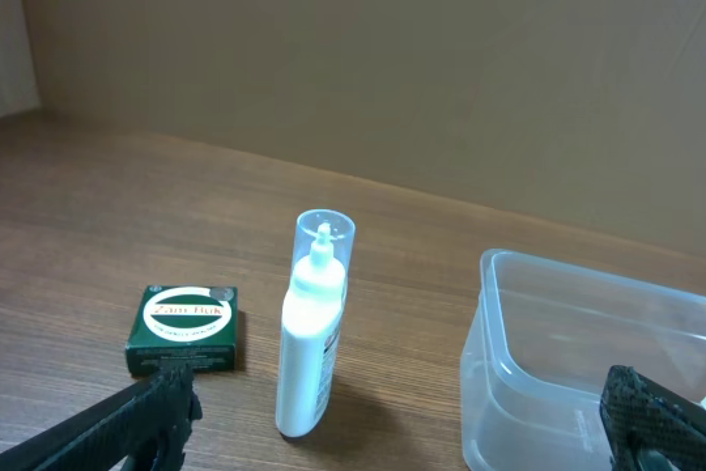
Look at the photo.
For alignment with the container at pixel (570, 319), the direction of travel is right.
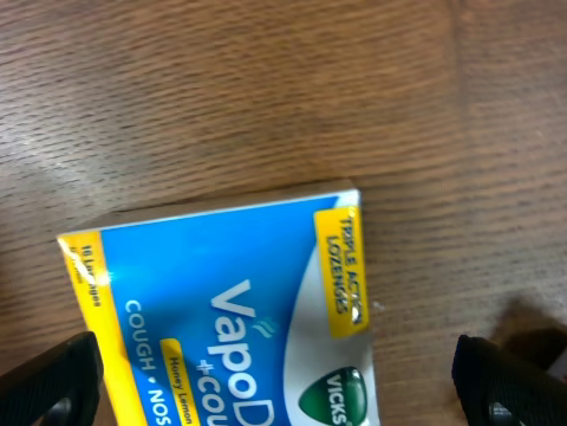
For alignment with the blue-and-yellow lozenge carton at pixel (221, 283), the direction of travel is left.
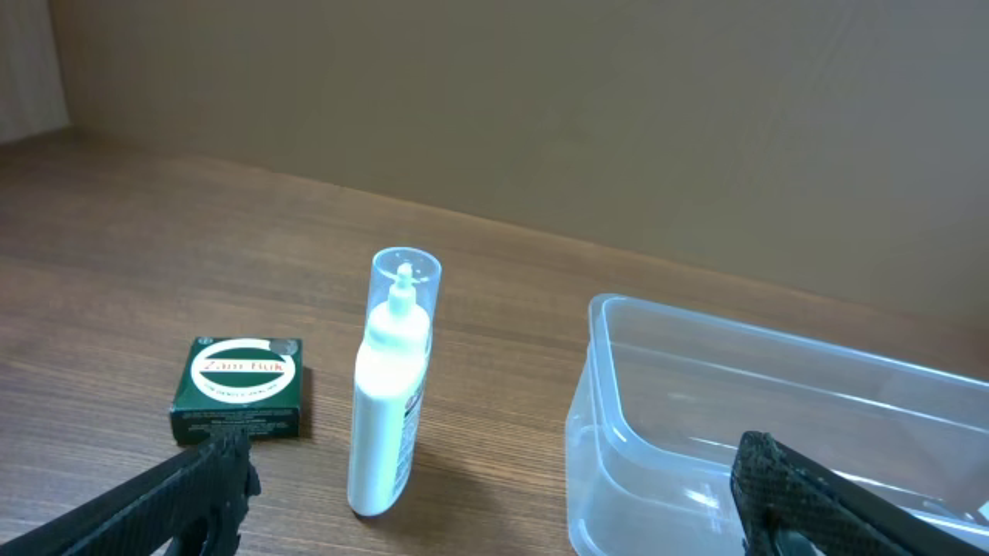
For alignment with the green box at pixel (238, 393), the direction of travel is left.
